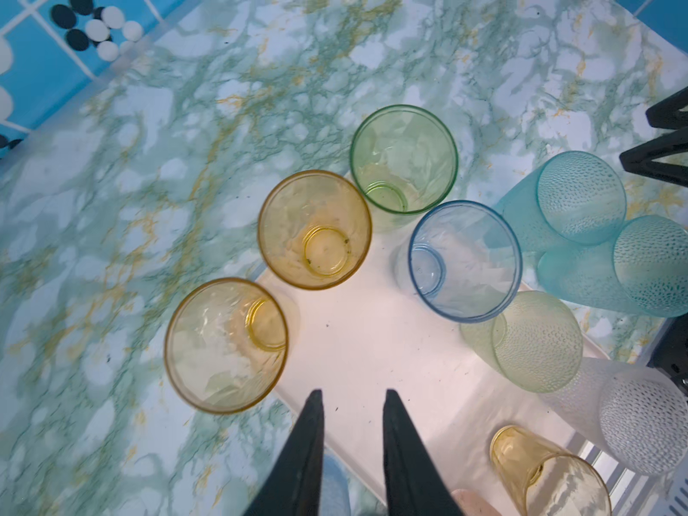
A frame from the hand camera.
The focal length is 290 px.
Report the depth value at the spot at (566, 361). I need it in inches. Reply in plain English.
Around 9.5 inches.
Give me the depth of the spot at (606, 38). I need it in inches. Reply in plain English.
Its depth is about 15.2 inches.
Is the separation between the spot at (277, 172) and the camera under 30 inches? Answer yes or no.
Yes
